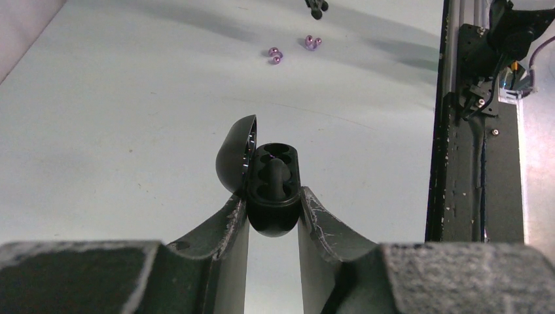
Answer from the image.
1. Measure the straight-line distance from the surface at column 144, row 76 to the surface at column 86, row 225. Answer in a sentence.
The surface at column 144, row 76 and the surface at column 86, row 225 sit about 0.250 meters from each other.
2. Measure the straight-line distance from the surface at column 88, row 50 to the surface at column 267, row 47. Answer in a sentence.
The surface at column 88, row 50 and the surface at column 267, row 47 sit about 0.313 meters from each other.
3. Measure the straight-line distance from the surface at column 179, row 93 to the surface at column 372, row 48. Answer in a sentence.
The surface at column 179, row 93 and the surface at column 372, row 48 sit about 0.359 meters from each other.
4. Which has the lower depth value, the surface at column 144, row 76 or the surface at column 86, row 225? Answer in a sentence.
Of the surface at column 144, row 76 and the surface at column 86, row 225, the lower depth value goes to the surface at column 86, row 225.
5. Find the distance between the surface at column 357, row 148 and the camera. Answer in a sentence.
From where the picture was taken, the surface at column 357, row 148 is about 0.447 meters away.
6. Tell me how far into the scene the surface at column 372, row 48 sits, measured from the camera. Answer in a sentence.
The surface at column 372, row 48 lies at roughly 0.525 meters from the camera.
